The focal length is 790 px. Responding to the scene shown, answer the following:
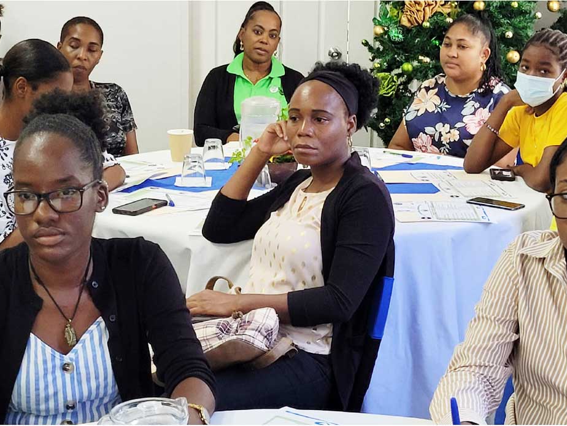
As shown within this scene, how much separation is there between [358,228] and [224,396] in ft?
1.82

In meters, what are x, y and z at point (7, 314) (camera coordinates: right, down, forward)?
(-0.52, 0.19, 1.52)

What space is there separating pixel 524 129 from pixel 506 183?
0.87 ft

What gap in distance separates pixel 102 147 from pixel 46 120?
334 mm

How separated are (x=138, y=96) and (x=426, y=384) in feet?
12.0

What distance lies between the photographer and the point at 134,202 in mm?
2865

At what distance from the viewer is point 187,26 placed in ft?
19.0

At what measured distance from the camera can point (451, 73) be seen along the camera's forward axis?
4.18 metres

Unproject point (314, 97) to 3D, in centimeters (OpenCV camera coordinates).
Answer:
(9, -34, 230)

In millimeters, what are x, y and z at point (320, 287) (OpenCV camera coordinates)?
(97, 199, 2109)

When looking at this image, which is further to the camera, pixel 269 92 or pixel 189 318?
pixel 269 92

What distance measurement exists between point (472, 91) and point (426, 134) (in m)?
0.33

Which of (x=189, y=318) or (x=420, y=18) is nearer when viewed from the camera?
(x=189, y=318)

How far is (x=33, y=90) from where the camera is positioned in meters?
2.54

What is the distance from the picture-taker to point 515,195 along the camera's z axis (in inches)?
122

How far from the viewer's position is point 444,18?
514cm

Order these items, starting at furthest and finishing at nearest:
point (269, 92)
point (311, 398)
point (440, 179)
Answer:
point (269, 92), point (440, 179), point (311, 398)

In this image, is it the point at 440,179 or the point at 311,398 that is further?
the point at 440,179

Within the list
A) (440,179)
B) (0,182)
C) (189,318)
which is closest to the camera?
(189,318)

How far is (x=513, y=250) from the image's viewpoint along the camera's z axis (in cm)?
163

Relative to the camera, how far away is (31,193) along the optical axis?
1.51 meters

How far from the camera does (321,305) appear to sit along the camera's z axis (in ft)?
6.84

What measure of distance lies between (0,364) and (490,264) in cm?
178
